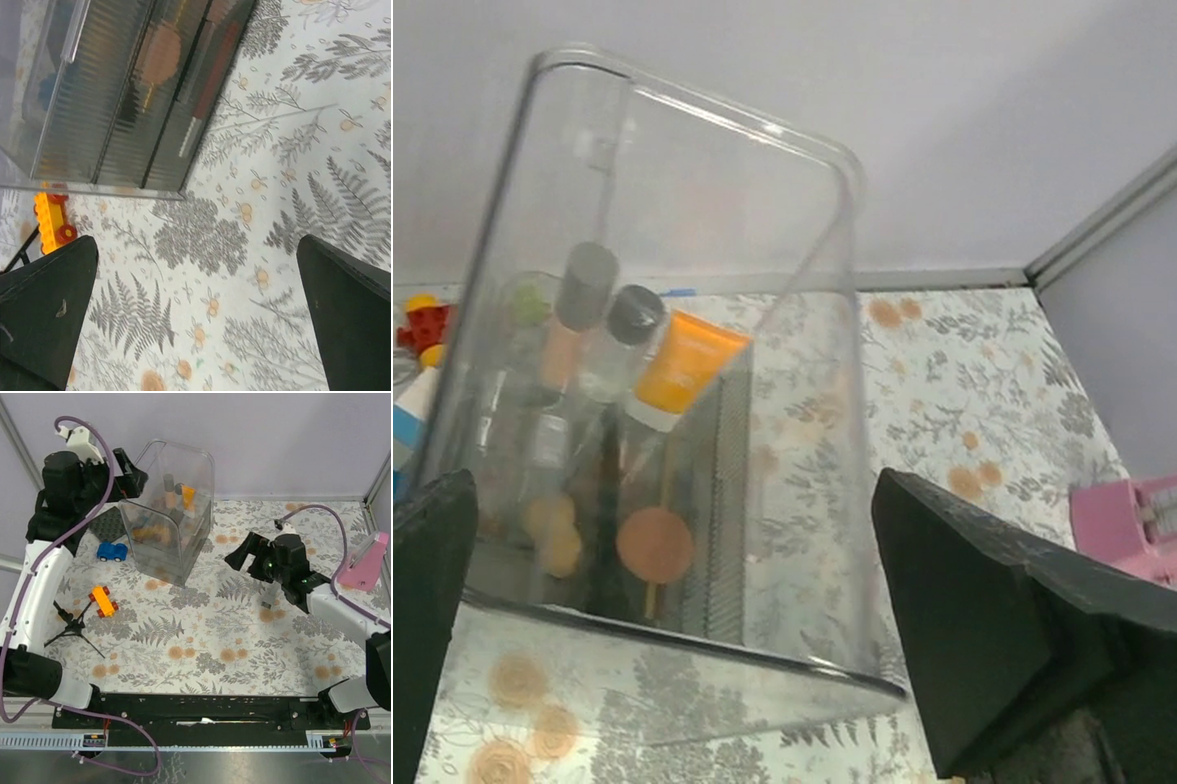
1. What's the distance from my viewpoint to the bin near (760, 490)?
It's 41.7 cm away.
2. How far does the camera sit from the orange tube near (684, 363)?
40.4 cm, roughly.
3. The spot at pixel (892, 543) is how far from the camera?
Looks like 14.3 cm.
